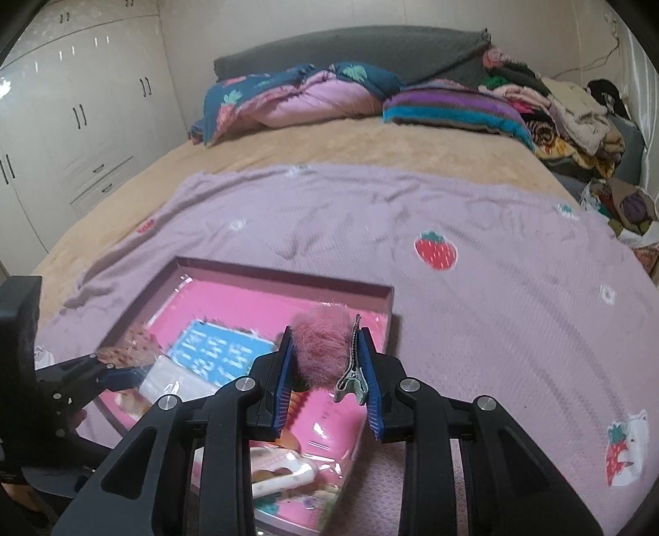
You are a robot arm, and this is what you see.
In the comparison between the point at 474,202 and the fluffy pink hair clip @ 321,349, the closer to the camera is the fluffy pink hair clip @ 321,349.
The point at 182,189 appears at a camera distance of 586 mm.
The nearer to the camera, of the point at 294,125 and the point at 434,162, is the point at 434,162.
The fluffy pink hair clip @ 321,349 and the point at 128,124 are 2725 mm apart.
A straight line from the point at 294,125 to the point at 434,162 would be 774 mm long.
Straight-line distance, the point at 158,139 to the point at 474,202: 2795 mm.
